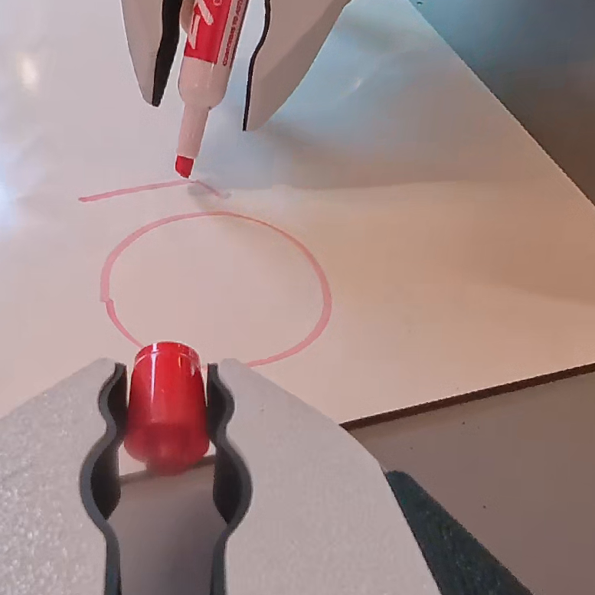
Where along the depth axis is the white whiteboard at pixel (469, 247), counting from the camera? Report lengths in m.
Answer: approximately 0.238 m
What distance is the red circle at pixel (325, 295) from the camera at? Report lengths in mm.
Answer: approximately 216 mm
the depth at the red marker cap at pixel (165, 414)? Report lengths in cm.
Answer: approximately 12.1 cm
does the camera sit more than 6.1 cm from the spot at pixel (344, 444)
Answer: yes
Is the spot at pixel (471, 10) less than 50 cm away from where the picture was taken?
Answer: yes
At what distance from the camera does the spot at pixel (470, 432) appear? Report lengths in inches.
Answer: approximately 7.4 in
